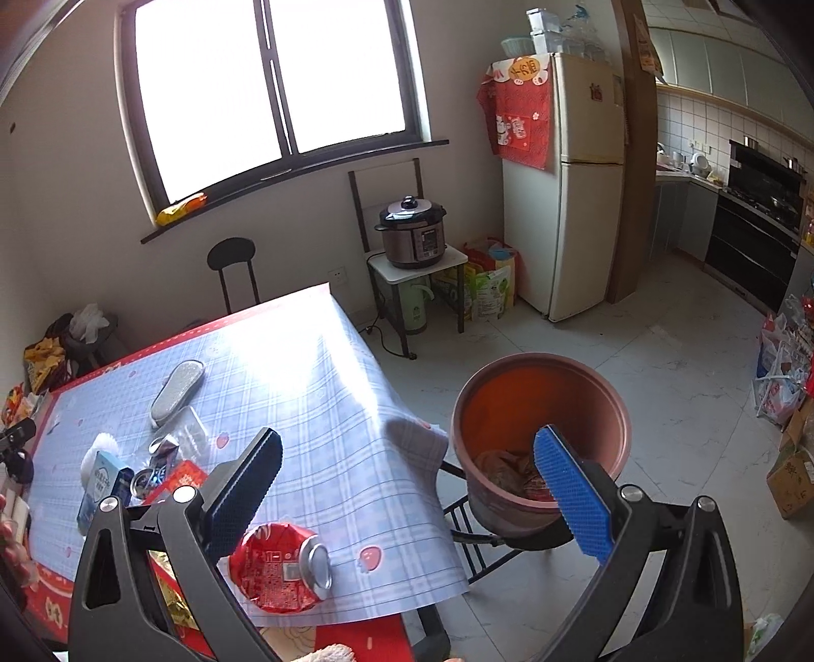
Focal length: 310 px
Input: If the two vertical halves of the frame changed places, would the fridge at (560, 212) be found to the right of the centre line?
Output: No.
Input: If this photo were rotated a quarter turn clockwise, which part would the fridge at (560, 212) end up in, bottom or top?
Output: Bottom.
